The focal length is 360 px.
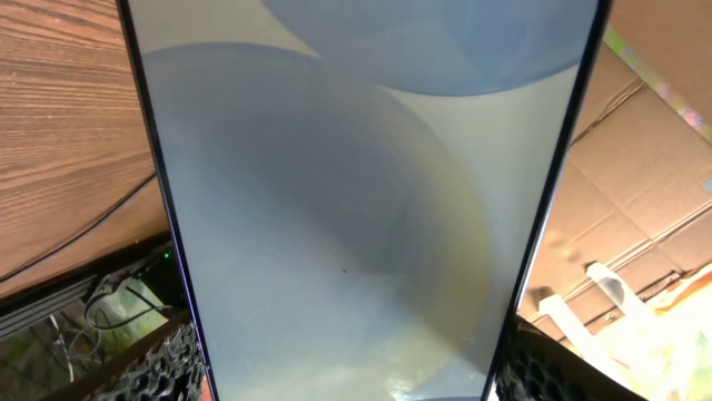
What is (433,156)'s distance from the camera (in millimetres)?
65

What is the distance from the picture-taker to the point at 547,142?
0.063m

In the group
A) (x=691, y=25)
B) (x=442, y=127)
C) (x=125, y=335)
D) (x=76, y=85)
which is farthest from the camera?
(x=691, y=25)

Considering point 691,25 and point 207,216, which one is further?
point 691,25

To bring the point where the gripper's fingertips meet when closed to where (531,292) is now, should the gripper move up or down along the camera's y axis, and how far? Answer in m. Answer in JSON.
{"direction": "down", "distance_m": 0.208}

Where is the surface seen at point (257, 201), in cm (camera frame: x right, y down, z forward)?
(-1.9, 0.0, 7.0)

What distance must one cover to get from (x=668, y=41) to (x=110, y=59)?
836mm

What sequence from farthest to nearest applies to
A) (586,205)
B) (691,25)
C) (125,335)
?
(586,205) → (691,25) → (125,335)

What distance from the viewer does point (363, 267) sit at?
0.075 meters

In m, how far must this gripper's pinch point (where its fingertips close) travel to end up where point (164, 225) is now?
0.541

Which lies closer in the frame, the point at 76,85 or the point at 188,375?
the point at 188,375

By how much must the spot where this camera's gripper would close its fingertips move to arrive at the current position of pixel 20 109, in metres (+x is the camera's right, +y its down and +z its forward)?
(-0.213, -0.092, 0.132)

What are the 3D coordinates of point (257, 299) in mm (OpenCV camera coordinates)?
(-22, 22, 79)

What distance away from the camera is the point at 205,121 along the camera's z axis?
6.4 cm

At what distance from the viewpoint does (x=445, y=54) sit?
58mm

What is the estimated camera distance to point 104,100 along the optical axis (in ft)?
0.898

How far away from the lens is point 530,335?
7.8 centimetres

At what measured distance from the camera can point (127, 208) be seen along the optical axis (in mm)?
426

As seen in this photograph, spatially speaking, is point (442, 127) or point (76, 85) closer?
point (442, 127)

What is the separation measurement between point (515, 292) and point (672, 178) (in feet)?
3.224

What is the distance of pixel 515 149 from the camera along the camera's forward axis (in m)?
0.064

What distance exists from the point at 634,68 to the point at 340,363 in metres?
0.962

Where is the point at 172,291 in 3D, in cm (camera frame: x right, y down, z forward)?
(-26.7, 13.1, 52.1)

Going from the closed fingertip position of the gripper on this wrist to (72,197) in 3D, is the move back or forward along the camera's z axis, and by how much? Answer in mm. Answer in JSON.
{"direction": "forward", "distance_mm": 238}

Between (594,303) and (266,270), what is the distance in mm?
1069

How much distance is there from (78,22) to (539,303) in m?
1.052

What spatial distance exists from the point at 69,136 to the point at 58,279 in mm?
234
